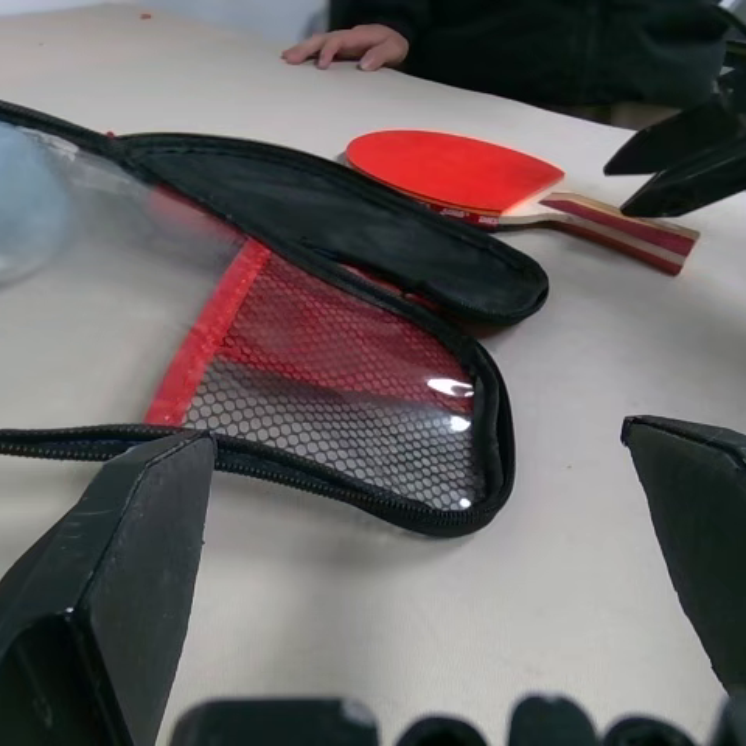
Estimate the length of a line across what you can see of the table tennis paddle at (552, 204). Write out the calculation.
Actual size ≈ 23.3 cm
Edge pixels: (350, 144), (692, 247)
Size in pixels = √((692 - 350)² + (247 - 144)²) = 357 px
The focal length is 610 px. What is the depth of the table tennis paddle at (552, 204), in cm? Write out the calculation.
Distance from the camera = focal length × actual size / size in pixels = 610 × 23.3 / 357 = 39.8 cm
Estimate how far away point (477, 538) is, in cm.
17.7
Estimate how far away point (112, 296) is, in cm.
23.7
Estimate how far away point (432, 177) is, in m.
0.403
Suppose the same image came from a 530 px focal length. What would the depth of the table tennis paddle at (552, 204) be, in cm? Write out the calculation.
Distance from the camera = focal length × actual size / size in pixels = 530 × 23.3 / 357 = 34.6 cm
